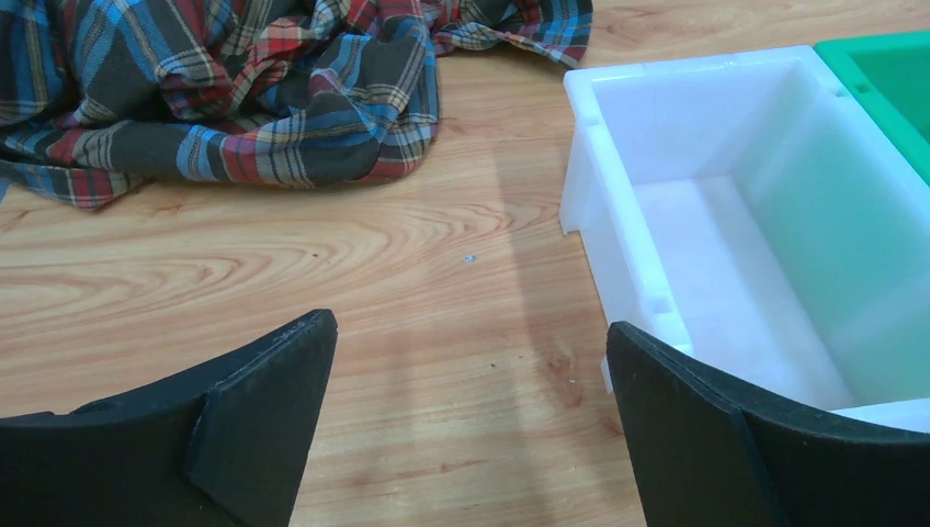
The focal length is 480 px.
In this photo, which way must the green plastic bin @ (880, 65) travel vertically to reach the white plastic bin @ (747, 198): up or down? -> down
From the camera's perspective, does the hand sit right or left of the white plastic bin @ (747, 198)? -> left
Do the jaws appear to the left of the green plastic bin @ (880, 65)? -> yep
